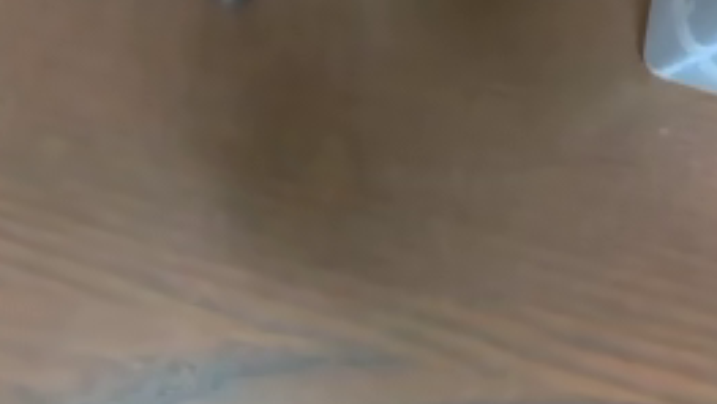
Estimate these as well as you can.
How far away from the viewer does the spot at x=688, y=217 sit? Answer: Roughly 32.0 cm.
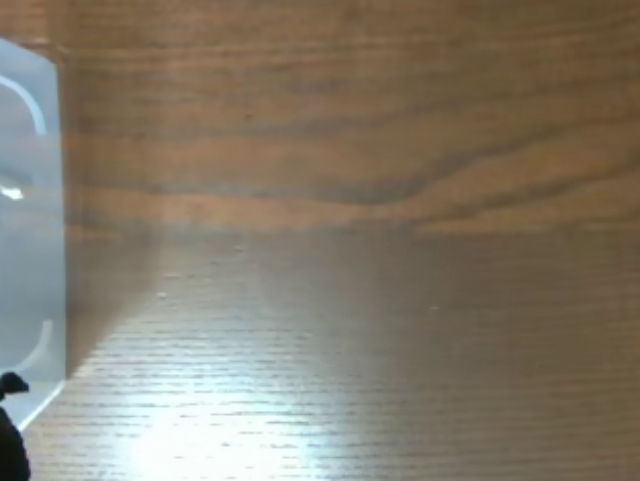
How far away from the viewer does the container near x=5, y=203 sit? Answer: Roughly 26.8 cm.
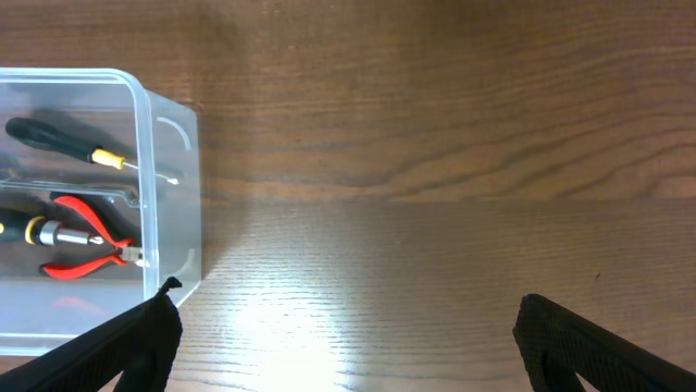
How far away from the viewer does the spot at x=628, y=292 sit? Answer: Roughly 30.5 cm.
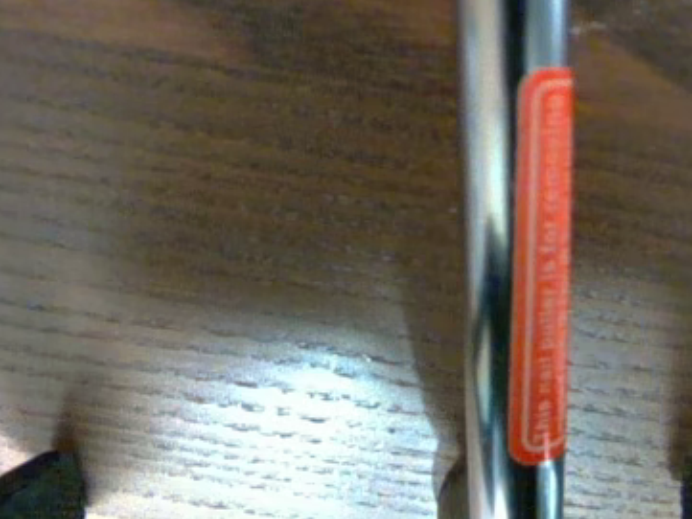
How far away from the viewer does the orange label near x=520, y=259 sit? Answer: Roughly 5.8 cm.
